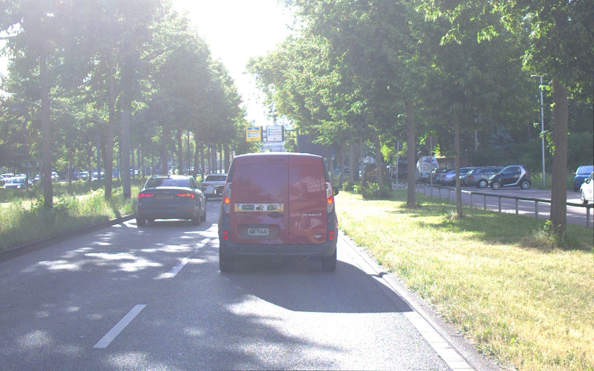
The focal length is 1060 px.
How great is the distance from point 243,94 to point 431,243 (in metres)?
49.6

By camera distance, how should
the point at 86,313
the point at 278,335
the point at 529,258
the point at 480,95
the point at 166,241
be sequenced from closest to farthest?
1. the point at 278,335
2. the point at 86,313
3. the point at 529,258
4. the point at 166,241
5. the point at 480,95

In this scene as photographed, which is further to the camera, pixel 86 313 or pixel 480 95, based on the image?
pixel 480 95

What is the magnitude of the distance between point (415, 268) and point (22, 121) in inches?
2548

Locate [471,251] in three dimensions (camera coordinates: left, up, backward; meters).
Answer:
(-3.01, -1.17, -18.02)

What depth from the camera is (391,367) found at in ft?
27.3

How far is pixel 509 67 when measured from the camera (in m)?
28.9

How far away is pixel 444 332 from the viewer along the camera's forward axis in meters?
9.91

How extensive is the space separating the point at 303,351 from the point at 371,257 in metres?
9.34

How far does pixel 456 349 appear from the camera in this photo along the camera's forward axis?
8.99 meters

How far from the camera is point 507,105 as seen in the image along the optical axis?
28.0 meters

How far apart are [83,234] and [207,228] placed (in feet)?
13.0

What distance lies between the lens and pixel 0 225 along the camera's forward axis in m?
21.2

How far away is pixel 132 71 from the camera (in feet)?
127

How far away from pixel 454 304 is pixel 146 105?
30546mm

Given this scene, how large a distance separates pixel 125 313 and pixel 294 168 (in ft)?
13.7

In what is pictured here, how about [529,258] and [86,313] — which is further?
[529,258]

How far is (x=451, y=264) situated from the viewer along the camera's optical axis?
15.4m

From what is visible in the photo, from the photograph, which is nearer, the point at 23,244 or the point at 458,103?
the point at 23,244

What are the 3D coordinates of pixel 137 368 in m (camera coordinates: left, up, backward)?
(1.20, -1.42, -8.11)

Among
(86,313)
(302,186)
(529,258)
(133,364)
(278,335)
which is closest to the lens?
(133,364)

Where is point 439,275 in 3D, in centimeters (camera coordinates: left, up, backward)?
(-192, -123, -1406)

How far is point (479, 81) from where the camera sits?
2774cm
